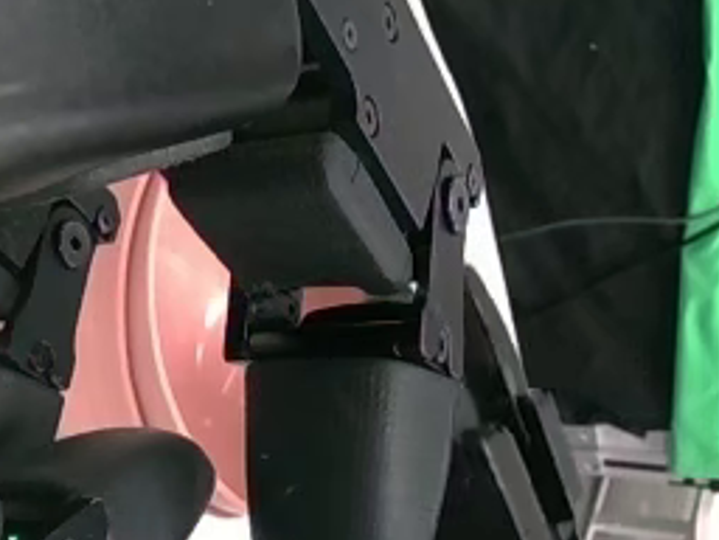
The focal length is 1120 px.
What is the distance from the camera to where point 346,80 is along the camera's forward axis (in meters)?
0.113

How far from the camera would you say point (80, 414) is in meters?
0.276

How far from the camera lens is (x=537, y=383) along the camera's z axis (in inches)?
44.54

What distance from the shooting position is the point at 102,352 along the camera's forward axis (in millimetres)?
275

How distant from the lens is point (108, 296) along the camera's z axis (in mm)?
273

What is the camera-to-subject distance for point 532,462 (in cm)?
28.3

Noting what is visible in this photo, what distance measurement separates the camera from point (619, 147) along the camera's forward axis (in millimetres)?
946
